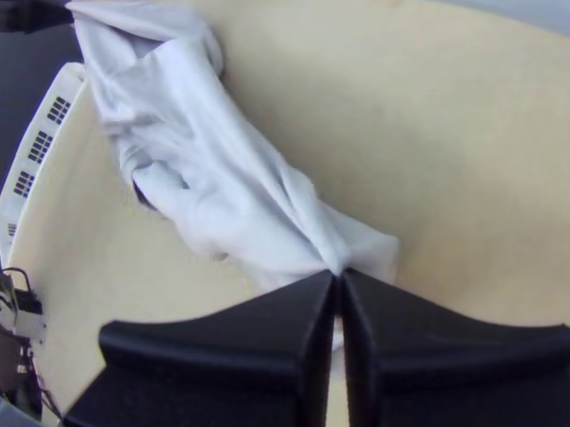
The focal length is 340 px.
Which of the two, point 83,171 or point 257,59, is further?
point 83,171

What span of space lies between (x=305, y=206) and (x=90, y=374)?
433mm

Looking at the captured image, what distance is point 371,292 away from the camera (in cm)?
7.7

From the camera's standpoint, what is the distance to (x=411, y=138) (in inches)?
9.95

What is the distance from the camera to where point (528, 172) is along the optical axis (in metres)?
0.199

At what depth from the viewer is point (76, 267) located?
439 millimetres

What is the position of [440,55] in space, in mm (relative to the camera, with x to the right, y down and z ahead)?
(138, -145, 260)

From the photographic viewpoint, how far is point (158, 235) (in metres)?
0.359

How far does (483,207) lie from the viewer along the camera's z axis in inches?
8.29

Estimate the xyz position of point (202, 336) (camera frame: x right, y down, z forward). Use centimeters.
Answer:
(-1.3, 1.8, 4.7)

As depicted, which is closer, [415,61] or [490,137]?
[490,137]

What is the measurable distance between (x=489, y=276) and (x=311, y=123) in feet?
0.663

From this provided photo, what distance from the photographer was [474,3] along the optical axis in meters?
0.290

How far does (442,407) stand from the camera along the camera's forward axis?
0.112ft

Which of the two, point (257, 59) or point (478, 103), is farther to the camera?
point (257, 59)

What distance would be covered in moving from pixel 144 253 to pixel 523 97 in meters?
0.409

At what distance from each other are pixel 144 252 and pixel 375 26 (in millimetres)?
355
